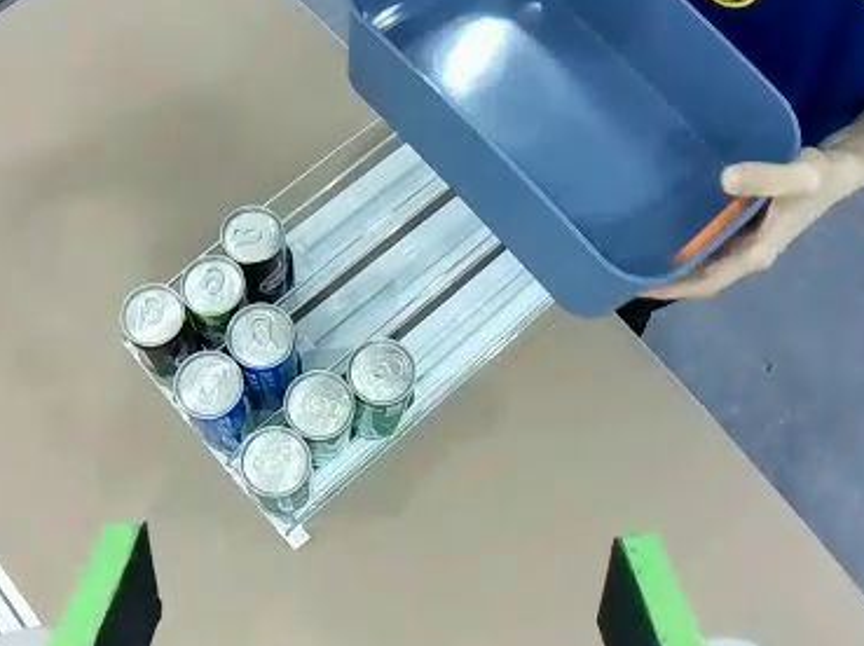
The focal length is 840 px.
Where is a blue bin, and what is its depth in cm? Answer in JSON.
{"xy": [584, 106], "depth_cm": 60.3}
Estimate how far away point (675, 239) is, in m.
0.56
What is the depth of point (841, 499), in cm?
161.9
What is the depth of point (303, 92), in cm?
86.1
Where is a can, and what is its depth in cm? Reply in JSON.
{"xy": [209, 380], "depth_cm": 61.0}
